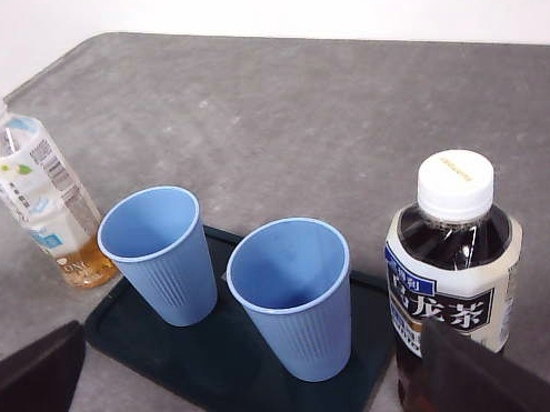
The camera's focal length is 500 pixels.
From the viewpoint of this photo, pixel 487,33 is 0.661 m away.
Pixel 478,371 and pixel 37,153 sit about 0.397 m from each other.
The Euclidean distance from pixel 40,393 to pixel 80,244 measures 0.394 m.
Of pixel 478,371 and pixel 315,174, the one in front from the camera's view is pixel 478,371.
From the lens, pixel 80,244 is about 0.467 m away.
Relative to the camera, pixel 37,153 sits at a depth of 0.408 m.
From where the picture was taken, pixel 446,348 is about 0.108 m away.
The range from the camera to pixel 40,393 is 0.098 m.
